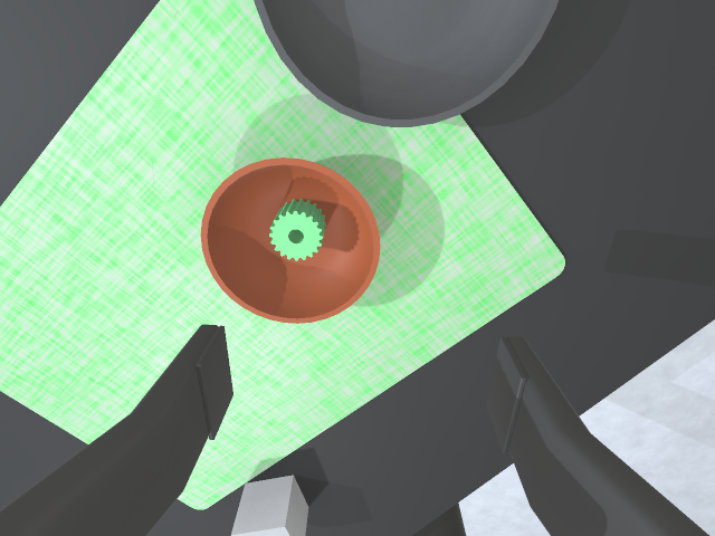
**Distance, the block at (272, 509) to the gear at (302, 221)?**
209 mm

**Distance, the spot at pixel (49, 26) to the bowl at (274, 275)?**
145 mm

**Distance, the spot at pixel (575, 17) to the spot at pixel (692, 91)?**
66 mm

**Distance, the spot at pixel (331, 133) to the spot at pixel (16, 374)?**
248 mm

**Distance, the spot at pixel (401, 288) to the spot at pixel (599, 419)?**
1458 mm

